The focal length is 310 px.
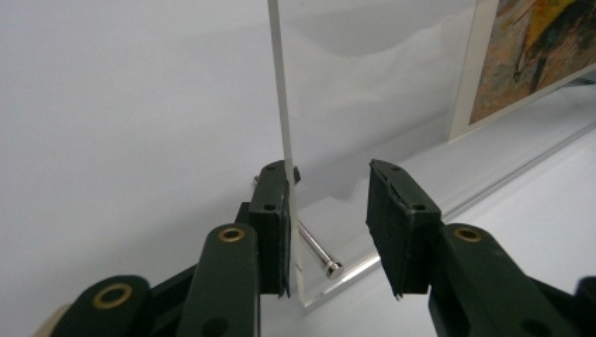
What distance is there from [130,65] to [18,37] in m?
0.07

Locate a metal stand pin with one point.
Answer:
(316, 249)

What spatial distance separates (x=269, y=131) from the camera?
7.49 inches

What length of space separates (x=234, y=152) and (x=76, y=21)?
0.16 metres

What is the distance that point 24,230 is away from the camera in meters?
0.13

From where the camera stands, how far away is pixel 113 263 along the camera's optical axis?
13.2 cm

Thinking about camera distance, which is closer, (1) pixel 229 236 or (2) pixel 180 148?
(1) pixel 229 236

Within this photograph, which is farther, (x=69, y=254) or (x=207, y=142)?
(x=207, y=142)

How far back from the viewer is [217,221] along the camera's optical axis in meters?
0.15

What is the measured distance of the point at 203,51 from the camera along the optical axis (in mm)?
225

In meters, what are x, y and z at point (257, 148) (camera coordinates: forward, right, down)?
(0.182, -0.024, -0.012)

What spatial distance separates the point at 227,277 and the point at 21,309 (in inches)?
4.51

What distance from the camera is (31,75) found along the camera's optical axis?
0.18 meters

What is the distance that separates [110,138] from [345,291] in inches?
5.83

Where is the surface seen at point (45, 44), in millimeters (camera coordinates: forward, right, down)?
(201, -168, -83)

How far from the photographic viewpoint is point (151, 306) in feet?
0.20

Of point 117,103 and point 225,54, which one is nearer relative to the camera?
point 117,103

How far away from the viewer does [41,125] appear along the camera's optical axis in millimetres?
165
